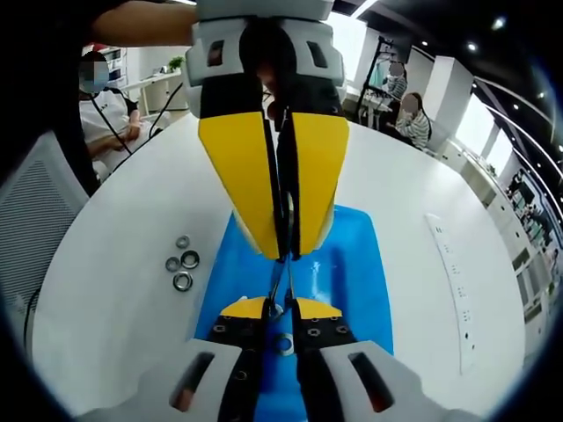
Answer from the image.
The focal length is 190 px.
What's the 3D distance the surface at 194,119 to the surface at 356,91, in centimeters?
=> 236 centimeters
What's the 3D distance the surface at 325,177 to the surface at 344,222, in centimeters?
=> 12 centimeters
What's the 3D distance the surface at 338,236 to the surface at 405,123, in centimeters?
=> 205 centimeters
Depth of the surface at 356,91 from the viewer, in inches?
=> 75 inches
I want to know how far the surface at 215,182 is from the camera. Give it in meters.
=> 0.24 meters
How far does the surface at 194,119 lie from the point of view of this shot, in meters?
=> 0.40 meters
